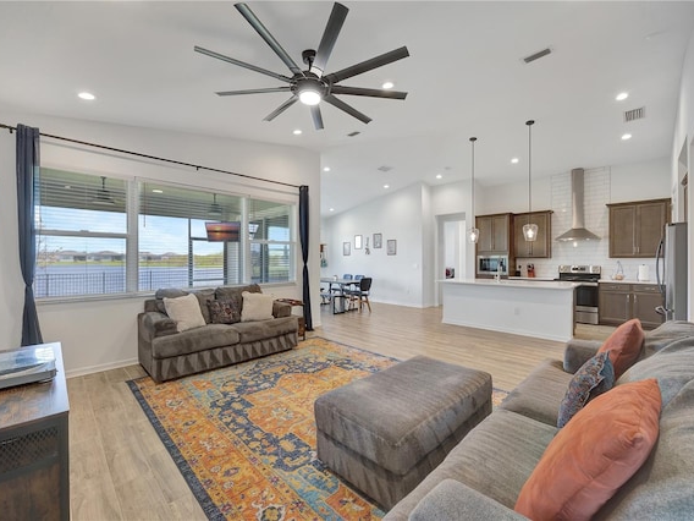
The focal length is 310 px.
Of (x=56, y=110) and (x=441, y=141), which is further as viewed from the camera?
(x=441, y=141)

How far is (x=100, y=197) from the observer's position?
391 centimetres

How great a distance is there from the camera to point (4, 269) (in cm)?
336

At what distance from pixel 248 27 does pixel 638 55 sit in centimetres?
376

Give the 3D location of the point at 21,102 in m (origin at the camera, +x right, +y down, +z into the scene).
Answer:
(-3.27, -1.59, 3.25)

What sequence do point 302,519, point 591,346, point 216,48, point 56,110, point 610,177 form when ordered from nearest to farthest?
point 302,519
point 591,346
point 216,48
point 56,110
point 610,177

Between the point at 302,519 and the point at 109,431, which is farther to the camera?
the point at 109,431

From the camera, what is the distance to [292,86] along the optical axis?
2.66 m

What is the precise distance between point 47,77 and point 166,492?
11.7 feet

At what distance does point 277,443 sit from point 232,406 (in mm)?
767

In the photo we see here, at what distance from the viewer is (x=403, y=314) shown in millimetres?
7137

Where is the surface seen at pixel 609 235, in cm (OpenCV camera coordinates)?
(531, -51, 605)

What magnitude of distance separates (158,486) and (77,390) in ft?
6.80

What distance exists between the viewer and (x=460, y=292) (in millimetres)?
5927

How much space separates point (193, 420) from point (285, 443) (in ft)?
2.91

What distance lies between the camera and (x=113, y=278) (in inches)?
157

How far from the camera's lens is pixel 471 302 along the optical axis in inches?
227

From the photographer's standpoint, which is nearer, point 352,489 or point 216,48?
point 352,489

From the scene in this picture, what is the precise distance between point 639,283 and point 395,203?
5.49m

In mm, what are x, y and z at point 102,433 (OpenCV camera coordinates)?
(-1869, 1326, 2447)

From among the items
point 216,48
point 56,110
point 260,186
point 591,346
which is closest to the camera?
point 591,346

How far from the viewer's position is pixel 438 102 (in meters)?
3.96

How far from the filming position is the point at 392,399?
1.81 m
